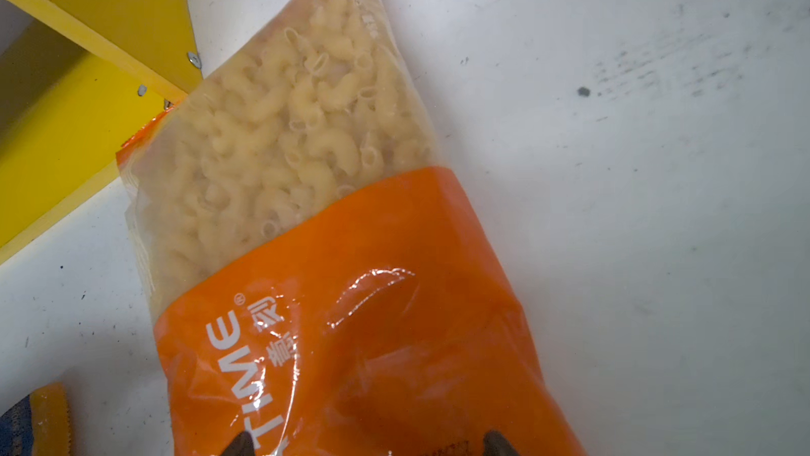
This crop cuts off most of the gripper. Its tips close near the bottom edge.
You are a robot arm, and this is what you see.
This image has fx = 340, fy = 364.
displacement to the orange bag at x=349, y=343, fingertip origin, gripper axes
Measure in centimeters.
0.8 left, 0.7 up, 3.3 forward
